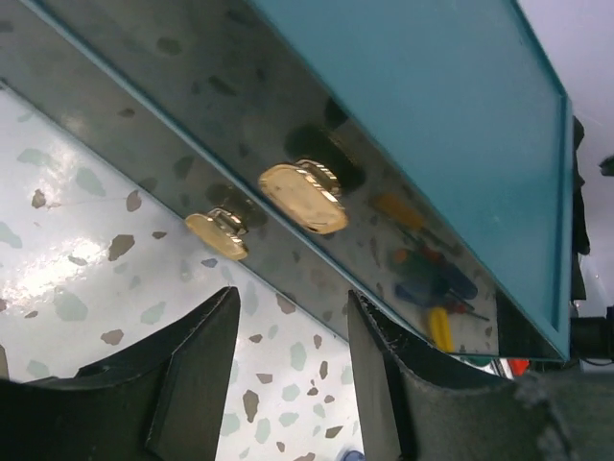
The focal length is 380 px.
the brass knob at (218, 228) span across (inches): 1.3
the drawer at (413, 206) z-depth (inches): 5.9
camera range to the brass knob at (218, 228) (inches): 8.1
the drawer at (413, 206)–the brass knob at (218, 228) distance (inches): 4.2
